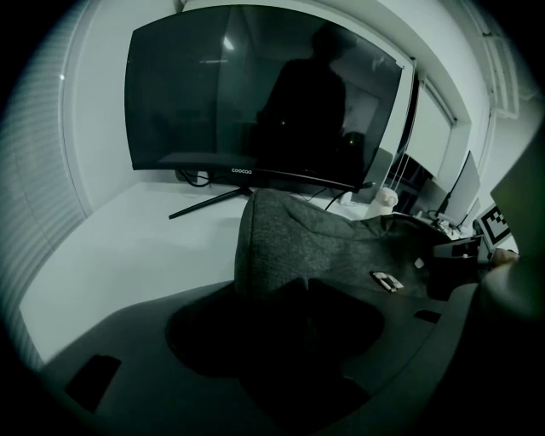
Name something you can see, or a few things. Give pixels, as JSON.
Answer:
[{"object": "backpack", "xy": [298, 242]}]

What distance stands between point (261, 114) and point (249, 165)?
0.338ft

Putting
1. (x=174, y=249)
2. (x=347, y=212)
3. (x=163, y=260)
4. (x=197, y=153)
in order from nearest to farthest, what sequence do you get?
(x=163, y=260) < (x=174, y=249) < (x=197, y=153) < (x=347, y=212)

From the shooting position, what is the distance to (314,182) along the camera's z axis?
294mm

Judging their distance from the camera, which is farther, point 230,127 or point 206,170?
point 206,170

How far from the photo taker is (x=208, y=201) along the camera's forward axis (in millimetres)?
314

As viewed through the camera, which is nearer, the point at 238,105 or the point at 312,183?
the point at 238,105

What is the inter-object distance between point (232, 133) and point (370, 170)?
479mm

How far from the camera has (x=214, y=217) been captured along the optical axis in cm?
28.6

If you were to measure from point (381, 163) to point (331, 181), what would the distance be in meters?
0.303

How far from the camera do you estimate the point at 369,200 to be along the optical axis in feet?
1.579

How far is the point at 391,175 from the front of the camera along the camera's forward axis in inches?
26.83

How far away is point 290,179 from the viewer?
0.286 metres

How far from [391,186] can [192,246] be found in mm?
1157

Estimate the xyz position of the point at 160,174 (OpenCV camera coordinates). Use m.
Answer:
(-0.436, -0.168, 0.385)

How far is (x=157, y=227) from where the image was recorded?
0.226 meters

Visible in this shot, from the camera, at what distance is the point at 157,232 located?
218 millimetres

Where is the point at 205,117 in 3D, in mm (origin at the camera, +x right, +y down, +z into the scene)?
(-127, -186, 187)
